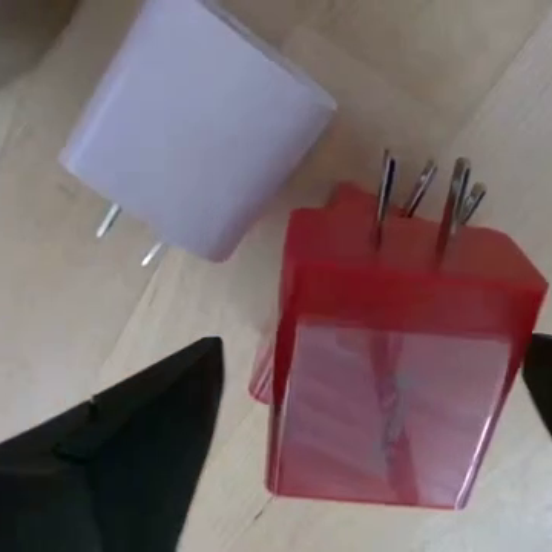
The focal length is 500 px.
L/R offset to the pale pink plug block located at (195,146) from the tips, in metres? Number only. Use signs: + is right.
-0.038
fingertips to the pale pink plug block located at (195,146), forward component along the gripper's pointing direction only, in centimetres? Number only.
0.6
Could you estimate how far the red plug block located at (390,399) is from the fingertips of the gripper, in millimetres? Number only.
18
